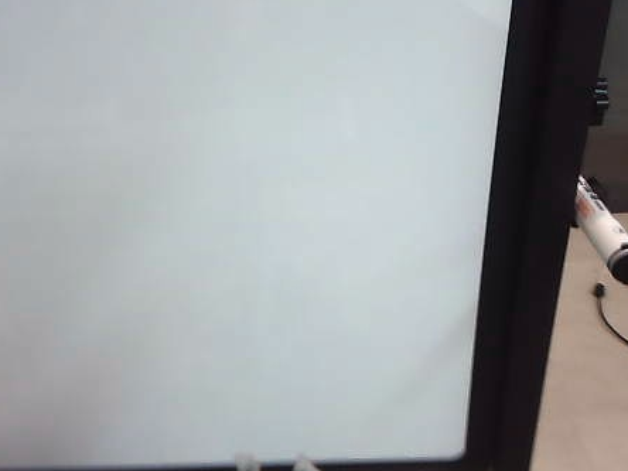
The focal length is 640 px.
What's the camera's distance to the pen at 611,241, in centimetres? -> 27.4 centimetres
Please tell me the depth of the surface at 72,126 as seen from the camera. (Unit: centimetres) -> 29.9 centimetres
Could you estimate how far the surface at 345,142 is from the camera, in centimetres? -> 30.0 centimetres
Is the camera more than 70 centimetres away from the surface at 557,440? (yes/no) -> Yes
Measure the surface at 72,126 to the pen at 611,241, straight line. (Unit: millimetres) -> 245 millimetres
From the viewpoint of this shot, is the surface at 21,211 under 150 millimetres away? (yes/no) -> No
